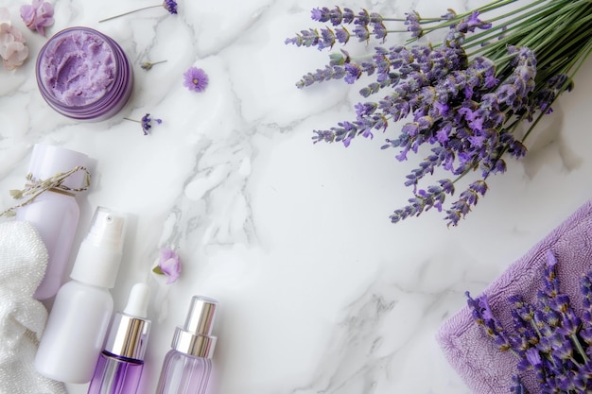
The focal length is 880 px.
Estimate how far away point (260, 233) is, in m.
0.592
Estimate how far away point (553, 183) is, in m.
0.574
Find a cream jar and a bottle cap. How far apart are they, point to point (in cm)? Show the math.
Cream jar: at (84, 74), depth ≈ 58.1 cm
Bottle cap: at (101, 249), depth ≈ 56.9 cm
Offset in the image plane ≈ 11.6 cm
Depth offset = 58.1 − 56.9 = 1.2 cm
Straight-line distance = √(offset in the image plane² + depth offset²) = √(11.6² + 1.2²) = 11.7 cm
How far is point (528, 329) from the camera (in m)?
0.531
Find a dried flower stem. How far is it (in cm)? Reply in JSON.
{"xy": [130, 12], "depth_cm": 60.5}
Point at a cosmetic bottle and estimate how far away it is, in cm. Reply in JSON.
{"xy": [84, 303], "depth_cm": 57.1}
